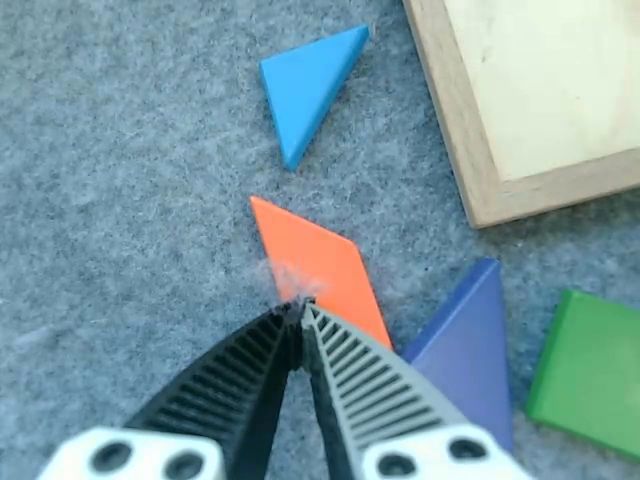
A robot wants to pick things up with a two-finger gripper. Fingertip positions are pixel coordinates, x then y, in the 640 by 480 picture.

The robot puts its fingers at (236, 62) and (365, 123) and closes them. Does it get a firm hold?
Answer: Yes

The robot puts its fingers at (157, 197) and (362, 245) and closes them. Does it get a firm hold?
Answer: No

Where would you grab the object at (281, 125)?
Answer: [[238, 59], [365, 124]]

